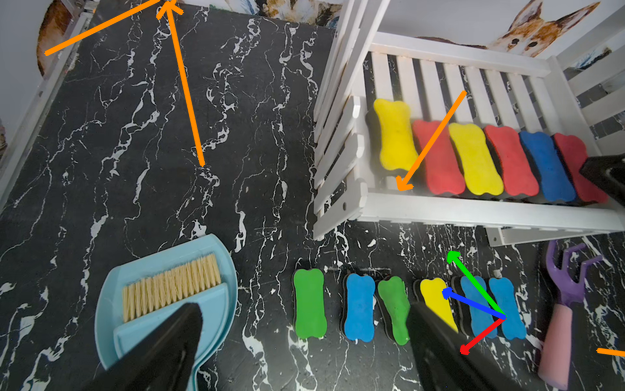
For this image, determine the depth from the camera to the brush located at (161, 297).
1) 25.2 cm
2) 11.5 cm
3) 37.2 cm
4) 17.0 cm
1
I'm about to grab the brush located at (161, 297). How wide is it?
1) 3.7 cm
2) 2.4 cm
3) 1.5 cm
1
